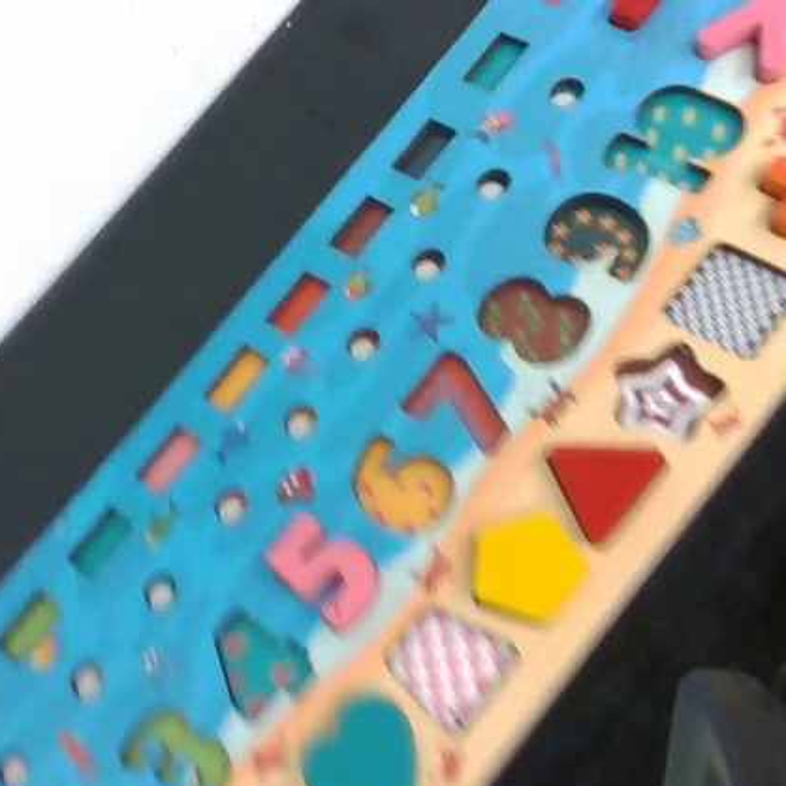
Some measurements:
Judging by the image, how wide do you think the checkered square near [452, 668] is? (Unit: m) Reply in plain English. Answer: From the image, the width of the checkered square near [452, 668] is estimated at 0.03 m.
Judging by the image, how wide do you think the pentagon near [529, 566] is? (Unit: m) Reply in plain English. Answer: From the image, the width of the pentagon near [529, 566] is estimated at 0.03 m.
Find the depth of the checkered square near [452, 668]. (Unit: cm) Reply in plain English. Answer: The checkered square near [452, 668] appears at a camera distance of 36 cm.
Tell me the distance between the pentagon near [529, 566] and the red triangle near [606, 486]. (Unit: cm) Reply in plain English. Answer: distance from the pentagon near [529, 566] to the red triangle near [606, 486] is roughly 4 cm
